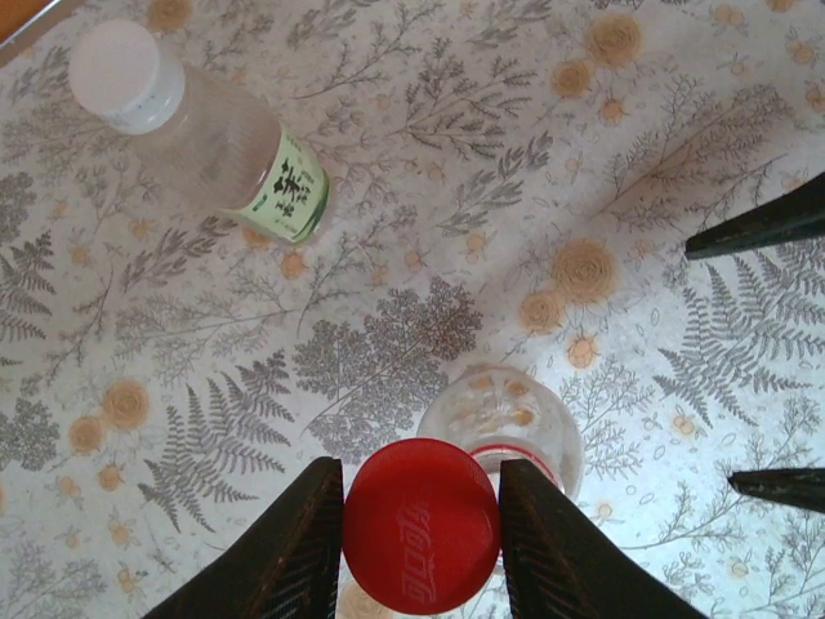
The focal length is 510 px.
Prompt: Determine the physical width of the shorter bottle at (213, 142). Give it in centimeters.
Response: 5.7

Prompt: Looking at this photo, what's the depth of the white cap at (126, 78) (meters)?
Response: 0.189

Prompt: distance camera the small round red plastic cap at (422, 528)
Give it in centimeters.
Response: 8.5

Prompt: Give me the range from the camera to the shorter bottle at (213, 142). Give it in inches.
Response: 9.1

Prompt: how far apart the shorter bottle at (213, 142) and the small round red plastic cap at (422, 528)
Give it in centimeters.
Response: 20.8

